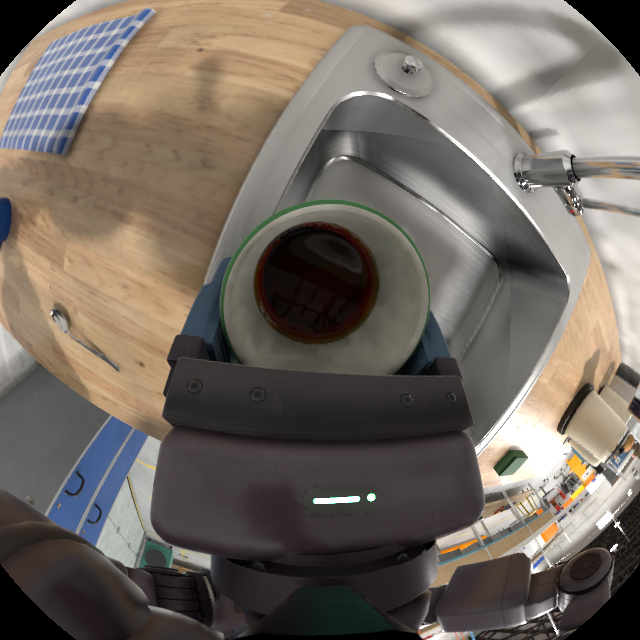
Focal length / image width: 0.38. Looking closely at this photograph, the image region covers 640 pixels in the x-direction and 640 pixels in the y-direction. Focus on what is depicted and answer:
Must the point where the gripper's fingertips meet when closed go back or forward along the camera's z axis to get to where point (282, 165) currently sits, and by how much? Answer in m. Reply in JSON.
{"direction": "forward", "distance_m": 0.047}

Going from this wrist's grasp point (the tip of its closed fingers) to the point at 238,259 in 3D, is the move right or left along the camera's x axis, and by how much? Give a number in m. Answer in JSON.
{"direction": "left", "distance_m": 0.025}

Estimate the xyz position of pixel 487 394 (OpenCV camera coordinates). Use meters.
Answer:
(0.325, 0.144, 0.377)

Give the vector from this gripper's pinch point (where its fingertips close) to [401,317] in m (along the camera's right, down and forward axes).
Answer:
(0.038, 0.013, -0.025)

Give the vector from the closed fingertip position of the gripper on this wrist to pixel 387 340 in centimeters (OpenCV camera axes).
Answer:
(3.3, 2.4, -2.0)

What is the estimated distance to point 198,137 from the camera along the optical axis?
0.520ft

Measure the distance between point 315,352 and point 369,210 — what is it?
3.26 inches

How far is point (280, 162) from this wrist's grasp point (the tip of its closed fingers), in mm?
133

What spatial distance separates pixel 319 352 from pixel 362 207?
83 mm

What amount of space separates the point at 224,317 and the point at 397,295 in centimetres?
7.7

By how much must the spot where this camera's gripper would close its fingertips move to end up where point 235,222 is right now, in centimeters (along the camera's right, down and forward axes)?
(-7.1, -7.0, 5.8)

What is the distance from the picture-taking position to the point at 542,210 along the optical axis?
20.6 centimetres

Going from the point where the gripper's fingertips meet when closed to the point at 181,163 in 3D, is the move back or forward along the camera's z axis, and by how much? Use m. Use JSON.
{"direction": "forward", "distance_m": 0.035}

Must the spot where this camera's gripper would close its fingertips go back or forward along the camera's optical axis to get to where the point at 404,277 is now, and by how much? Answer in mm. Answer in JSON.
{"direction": "back", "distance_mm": 32}

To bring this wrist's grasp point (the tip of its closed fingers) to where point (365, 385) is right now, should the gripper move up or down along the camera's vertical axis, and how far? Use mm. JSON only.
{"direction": "down", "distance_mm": 33}

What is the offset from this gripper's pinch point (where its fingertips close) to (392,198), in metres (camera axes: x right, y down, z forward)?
(0.121, -0.186, 0.222)

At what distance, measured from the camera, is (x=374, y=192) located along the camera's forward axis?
13.68 inches

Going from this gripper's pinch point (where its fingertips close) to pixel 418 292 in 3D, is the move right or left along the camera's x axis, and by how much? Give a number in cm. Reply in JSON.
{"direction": "right", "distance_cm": 4.0}

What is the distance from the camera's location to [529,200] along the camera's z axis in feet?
0.660

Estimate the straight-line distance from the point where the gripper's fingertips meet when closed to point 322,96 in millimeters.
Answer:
191
